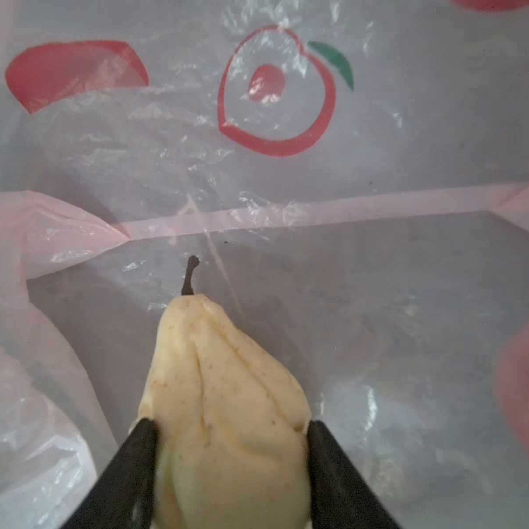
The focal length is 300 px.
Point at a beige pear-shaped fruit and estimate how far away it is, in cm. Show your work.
Location: (224, 401)
Endpoints: (138, 411), (309, 411)
Apparent size = 309 − 138 = 171 px
True size ≈ 5.1 cm
Distance from the camera = focal length × true size / apparent size = 300 × 5.1 / 171 = 8.9 cm
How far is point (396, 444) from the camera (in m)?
0.14
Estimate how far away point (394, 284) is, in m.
0.13
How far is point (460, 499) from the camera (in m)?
0.14
